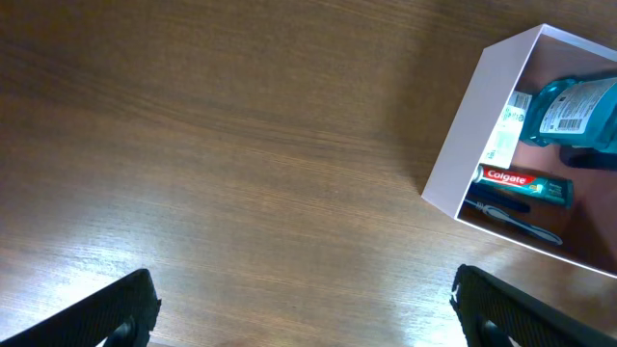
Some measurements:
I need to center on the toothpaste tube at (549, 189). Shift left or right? right
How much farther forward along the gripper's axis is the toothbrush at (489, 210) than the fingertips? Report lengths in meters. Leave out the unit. 0.259
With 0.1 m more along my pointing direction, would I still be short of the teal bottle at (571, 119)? yes
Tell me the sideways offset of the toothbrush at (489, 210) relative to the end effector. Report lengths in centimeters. right by 22.4
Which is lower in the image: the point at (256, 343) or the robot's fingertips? the point at (256, 343)
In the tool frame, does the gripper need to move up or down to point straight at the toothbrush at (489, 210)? down
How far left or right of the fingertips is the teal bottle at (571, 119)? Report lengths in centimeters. right by 25.1
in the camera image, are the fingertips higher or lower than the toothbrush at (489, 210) lower
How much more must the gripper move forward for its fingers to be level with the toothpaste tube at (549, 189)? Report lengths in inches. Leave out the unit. 10.1
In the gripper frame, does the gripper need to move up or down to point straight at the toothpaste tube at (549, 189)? down
